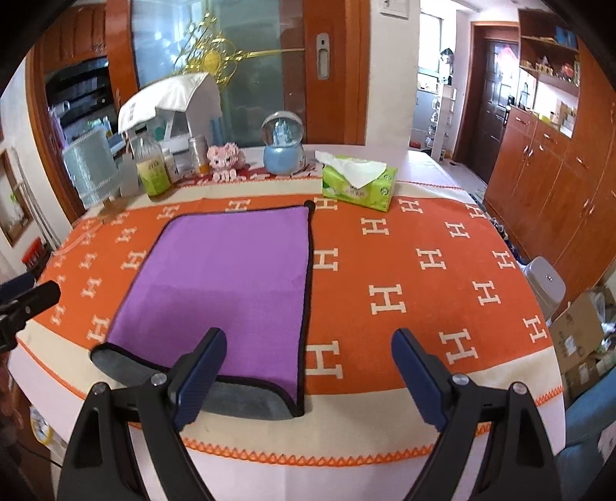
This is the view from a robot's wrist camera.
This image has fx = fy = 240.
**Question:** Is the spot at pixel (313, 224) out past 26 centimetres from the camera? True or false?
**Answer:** True

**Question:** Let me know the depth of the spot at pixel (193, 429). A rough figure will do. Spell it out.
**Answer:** Eighteen centimetres

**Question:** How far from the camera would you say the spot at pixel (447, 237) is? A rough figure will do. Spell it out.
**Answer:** Thirty-seven centimetres

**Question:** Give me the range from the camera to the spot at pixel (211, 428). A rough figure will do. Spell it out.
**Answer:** Nineteen centimetres

